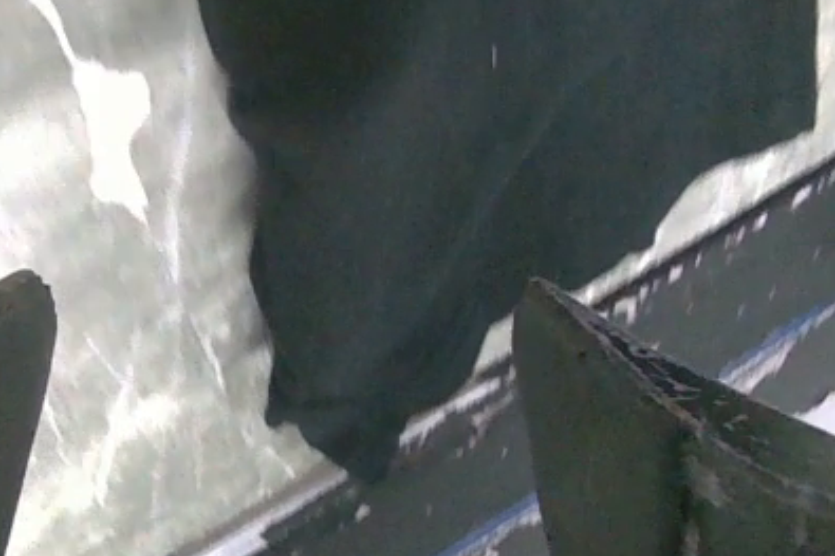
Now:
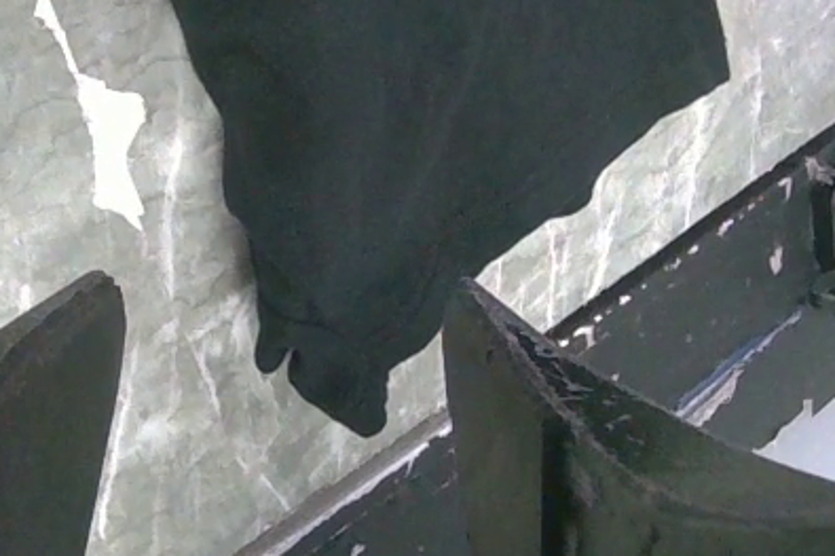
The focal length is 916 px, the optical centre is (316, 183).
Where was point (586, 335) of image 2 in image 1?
[628, 309]
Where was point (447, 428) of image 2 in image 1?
[466, 399]
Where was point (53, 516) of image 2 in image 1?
on the gripper
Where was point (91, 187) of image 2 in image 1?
[90, 178]
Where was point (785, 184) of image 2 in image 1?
out of view
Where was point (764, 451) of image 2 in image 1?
[806, 417]
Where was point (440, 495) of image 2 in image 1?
[454, 462]
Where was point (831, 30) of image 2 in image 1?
out of view
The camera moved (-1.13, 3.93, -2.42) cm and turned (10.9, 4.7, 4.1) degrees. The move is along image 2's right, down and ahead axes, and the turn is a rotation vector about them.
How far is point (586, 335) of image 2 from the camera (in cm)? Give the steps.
In image 1: (628, 309)
Lens distortion: small
Without the rotation = (628, 309) rotated by (-10.9, -4.7, -4.1) degrees = (572, 467)
Parallax in y = 467 − 335 = 132 px
Pixels from centre = 467 − 183 = 284 px
Depth = (focal length × move down − pixels from centre × move ahead) ÷ parallax = (916 × 3.93 − 284 × (-2.42)) ÷ 132 = (3599.88 − (-687.28)) ÷ 132 = 4287.16 ÷ 132 = 32.5 cm
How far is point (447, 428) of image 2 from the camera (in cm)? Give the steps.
In image 1: (466, 399)
Lens distortion: small
Without the rotation = (466, 399) rotated by (-10.9, -4.7, -4.1) degrees = (419, 581)
Parallax in y = 581 − 428 = 153 px
Pixels from centre = 581 − 183 = 398 px
Depth = (focal length × move down − pixels from centre × move ahead) ÷ parallax = (916 × 3.93 − 398 × (-2.42)) ÷ 153 = (3599.88 − (-963.16)) ÷ 153 = 4563.04 ÷ 153 = 29.8 cm
